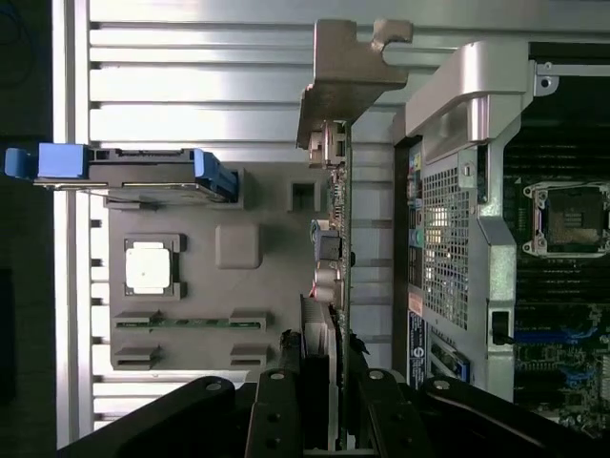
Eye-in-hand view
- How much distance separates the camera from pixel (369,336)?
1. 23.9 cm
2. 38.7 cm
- 2.
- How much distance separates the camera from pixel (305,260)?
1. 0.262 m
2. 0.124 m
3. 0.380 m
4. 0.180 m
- 3.
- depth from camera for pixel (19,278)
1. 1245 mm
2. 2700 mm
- 1.
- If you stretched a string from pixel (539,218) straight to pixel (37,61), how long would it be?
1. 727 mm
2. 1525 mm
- 2.
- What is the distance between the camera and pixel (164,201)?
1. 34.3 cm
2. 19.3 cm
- 1.
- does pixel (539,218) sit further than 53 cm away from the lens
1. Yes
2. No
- 2.
